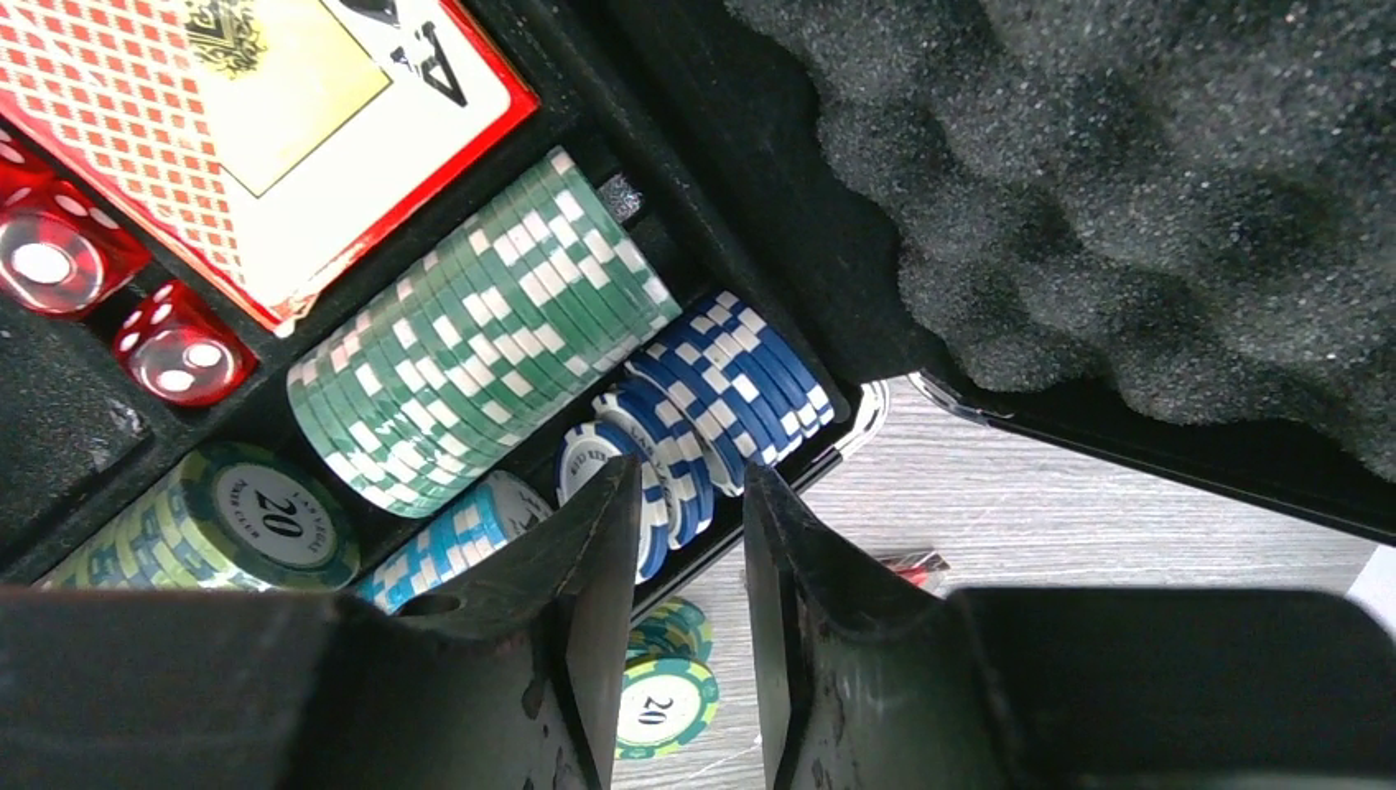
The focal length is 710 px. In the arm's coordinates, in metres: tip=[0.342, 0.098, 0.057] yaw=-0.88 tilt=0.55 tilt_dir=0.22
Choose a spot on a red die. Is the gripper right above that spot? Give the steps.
Red die: at (69, 255)
Going straight down, the gripper lands at: (687, 477)
Offset right in the picture ~ -0.103 m
Offset up in the picture ~ 0.049 m
Picture right, in the arm's axes = (cos(yaw), sin(yaw)) = (cos(-0.88), sin(-0.88)) = (0.637, -0.771)
Picture up, in the arm's axes = (-sin(yaw), cos(yaw)) = (0.771, 0.637)
Move = offset right * picture right + offset up * picture up = -0.103 * (0.637, -0.771) + 0.049 * (0.771, 0.637) = (-0.028, 0.111) m
Target = tip + move = (0.342, 0.098) + (-0.028, 0.111) = (0.314, 0.209) m
Length of the move = sqrt((-0.028)**2 + 0.111**2) = 0.114 m
Lined up (within 0.02 m)? 0.114 >= 0.02, so no
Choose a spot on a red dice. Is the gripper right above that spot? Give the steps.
Red dice: at (181, 353)
Going straight down, the gripper lands at: (687, 477)
Offset right in the picture ~ -0.092 m
Offset up in the picture ~ 0.030 m
Picture right, in the arm's axes = (cos(yaw), sin(yaw)) = (cos(-0.88), sin(-0.88)) = (0.637, -0.771)
Picture up, in the arm's axes = (-sin(yaw), cos(yaw)) = (0.771, 0.637)
Move = offset right * picture right + offset up * picture up = -0.092 * (0.637, -0.771) + 0.030 * (0.771, 0.637) = (-0.035, 0.090) m
Target = tip + move = (0.342, 0.098) + (-0.035, 0.090) = (0.307, 0.188) m
Length of the move = sqrt((-0.035)**2 + 0.090**2) = 0.097 m
Lined up (within 0.02 m)? 0.097 >= 0.02, so no
